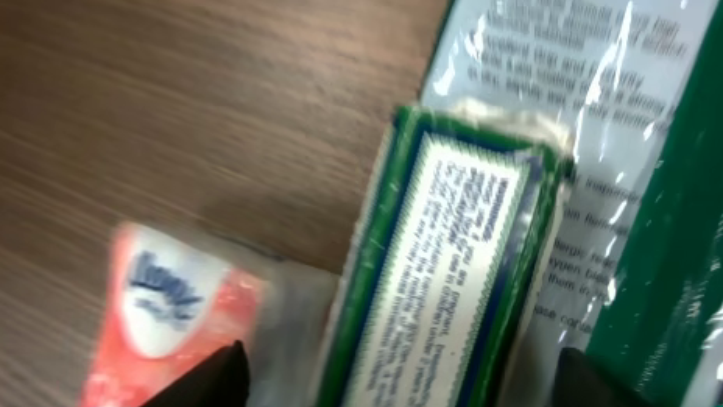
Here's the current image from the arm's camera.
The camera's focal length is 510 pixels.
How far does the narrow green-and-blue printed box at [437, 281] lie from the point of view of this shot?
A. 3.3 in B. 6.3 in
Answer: A
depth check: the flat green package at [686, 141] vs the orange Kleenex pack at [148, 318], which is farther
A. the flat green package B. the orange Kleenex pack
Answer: B
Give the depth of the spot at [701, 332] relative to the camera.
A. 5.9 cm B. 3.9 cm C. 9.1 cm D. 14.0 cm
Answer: C
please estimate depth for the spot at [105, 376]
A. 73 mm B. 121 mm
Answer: B
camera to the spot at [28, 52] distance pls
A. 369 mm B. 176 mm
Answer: B
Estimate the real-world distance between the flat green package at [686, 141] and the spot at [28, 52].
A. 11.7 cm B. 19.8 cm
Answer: B
